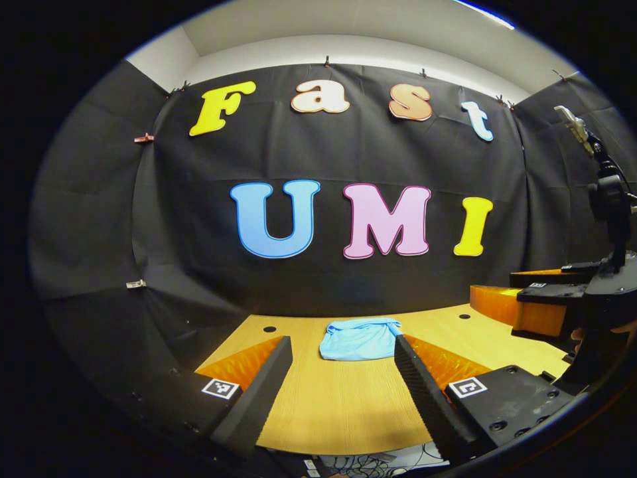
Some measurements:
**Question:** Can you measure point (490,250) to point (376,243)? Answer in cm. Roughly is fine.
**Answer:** Roughly 58 cm.

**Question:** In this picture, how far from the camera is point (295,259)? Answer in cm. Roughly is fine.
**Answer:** Roughly 79 cm.

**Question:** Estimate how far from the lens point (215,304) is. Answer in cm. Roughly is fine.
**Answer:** Roughly 82 cm.

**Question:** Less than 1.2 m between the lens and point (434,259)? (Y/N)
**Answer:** Y.

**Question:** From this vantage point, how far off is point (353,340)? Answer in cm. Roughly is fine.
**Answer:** Roughly 67 cm.

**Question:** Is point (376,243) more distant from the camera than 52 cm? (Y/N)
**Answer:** Y.

